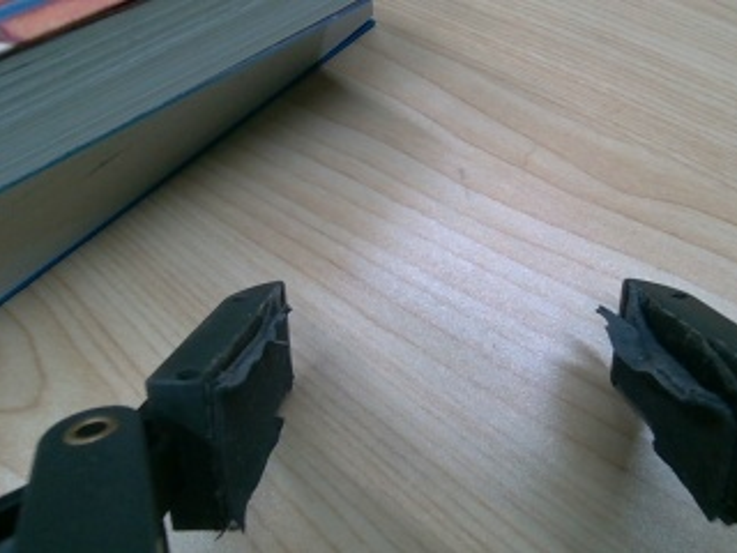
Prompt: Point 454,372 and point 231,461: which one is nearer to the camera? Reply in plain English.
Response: Point 231,461.

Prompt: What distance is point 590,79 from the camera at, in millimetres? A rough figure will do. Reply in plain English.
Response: That's 147 mm.

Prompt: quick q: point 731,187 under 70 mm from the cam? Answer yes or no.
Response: No

